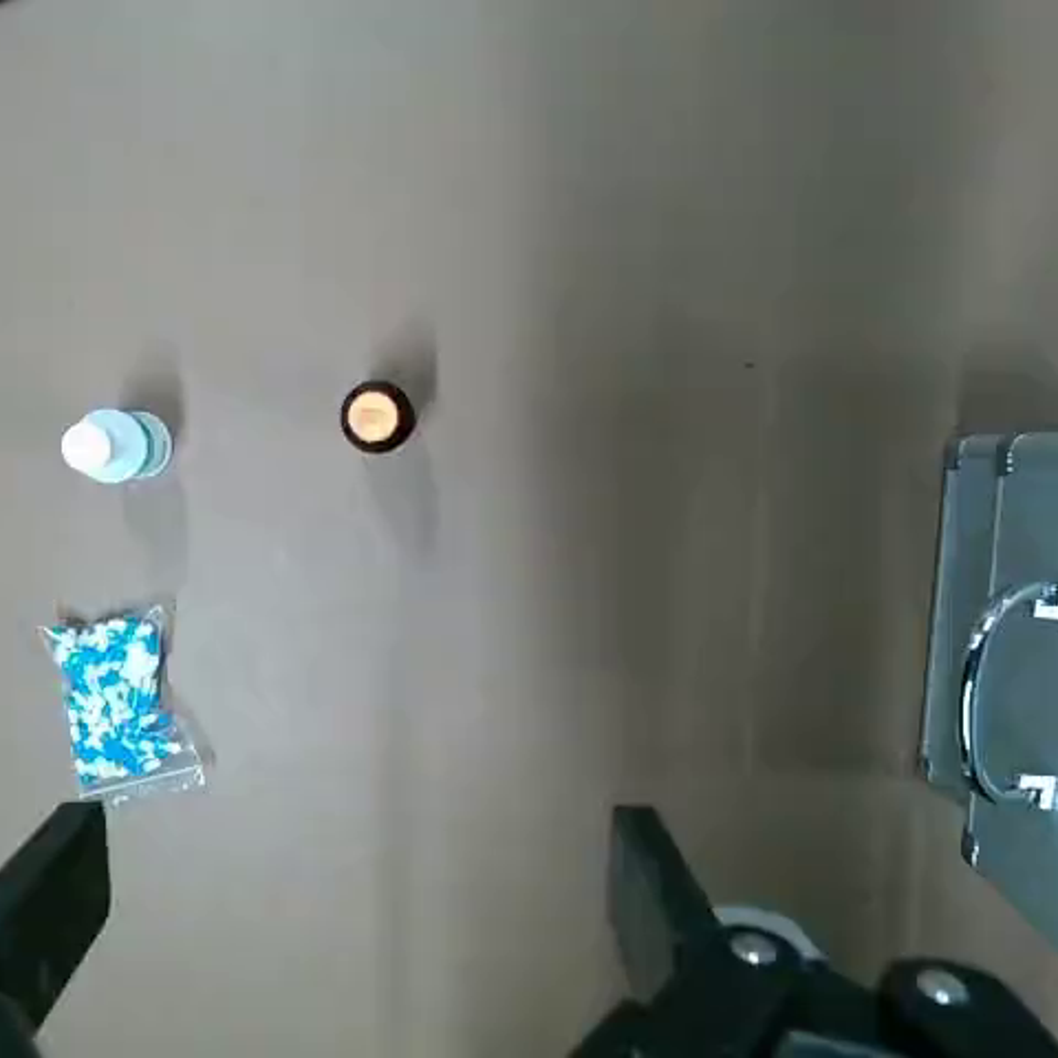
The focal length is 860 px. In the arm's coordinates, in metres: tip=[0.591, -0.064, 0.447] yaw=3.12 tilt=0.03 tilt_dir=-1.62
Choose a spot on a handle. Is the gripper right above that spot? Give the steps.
Handle: at (1050, 596)
Spot straight below the gripper: (408, 551)
Error right in the picture ~ 0.318 m
Error up in the picture ~ -0.004 m
Picture right, in the arm's axes = (cos(yaw), sin(yaw)) = (cos(3.12), sin(3.12)) = (-1.000, 0.022)
Picture up, in the arm's axes = (-sin(yaw), cos(yaw)) = (-0.022, -1.000)
Move = error right * picture right + error up * picture up = 0.318 * (-1.000, 0.022) + (-0.004) * (-0.022, -1.000) = (-0.318, 0.011) m
New position = tip + move = (0.591, -0.064) + (-0.318, 0.011) = (0.273, -0.053) m
Length of the move = sqrt((-0.318)**2 + 0.011**2) = 0.318 m
Lined up (within 0.02 m)? 0.318 >= 0.02, so no
